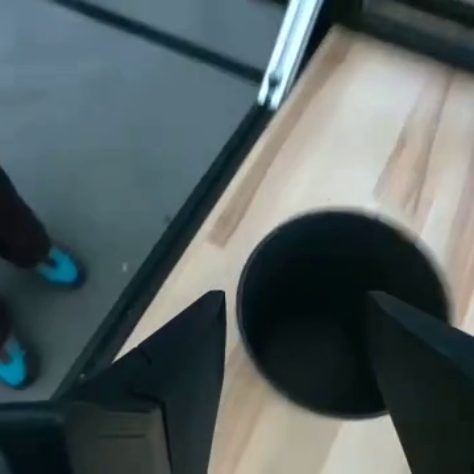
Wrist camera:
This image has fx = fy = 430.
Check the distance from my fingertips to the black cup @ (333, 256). 9.2 centimetres
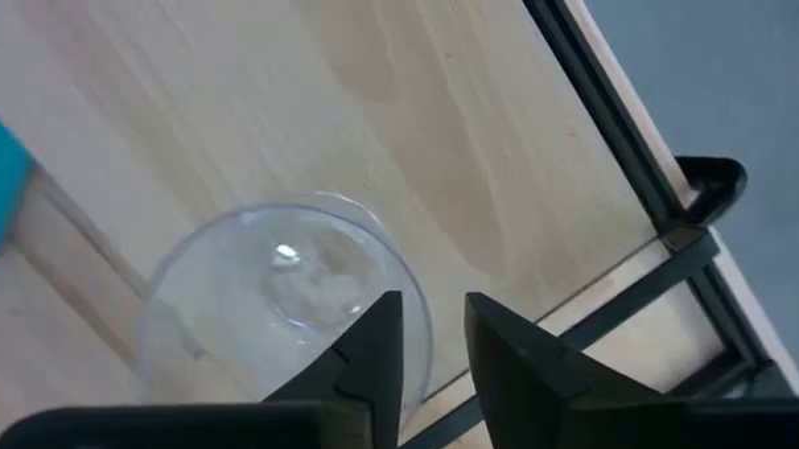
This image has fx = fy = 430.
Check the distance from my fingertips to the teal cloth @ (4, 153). 34.3 centimetres
